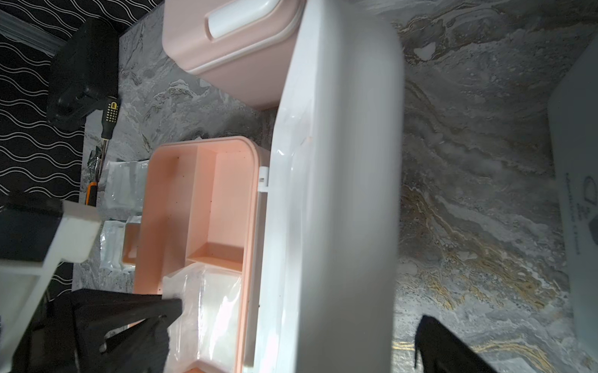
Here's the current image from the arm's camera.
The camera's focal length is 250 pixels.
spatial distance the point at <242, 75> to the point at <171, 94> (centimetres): 28.6
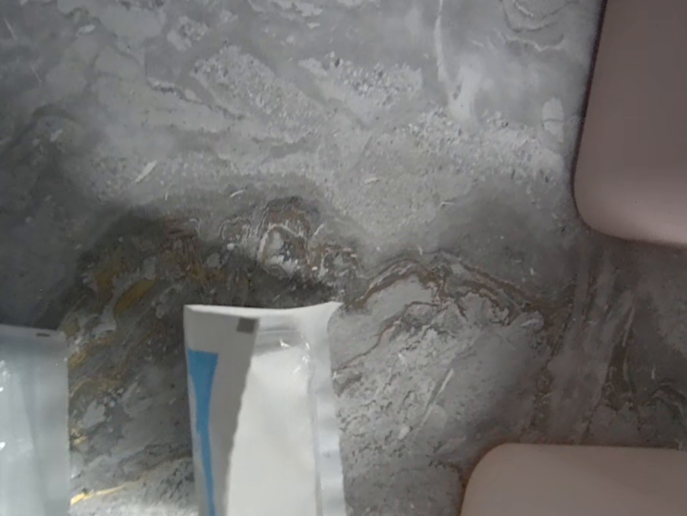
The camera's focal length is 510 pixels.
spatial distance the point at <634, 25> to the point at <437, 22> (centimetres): 7.9
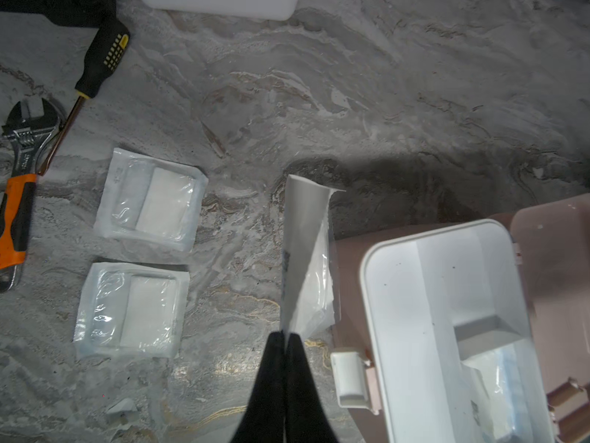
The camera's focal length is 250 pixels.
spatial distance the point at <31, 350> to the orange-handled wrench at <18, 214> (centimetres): 14.0
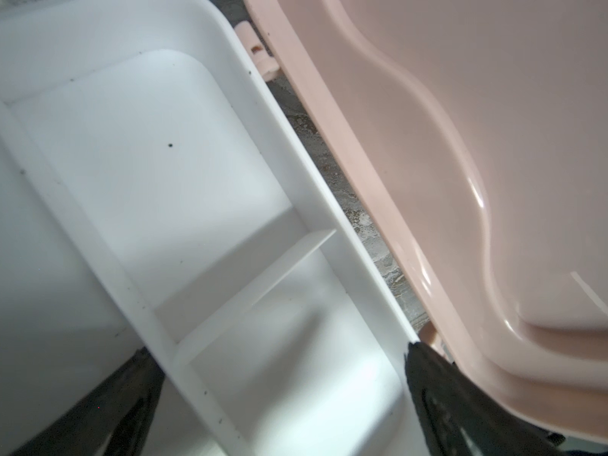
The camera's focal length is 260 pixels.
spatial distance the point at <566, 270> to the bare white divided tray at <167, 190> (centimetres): 14.5
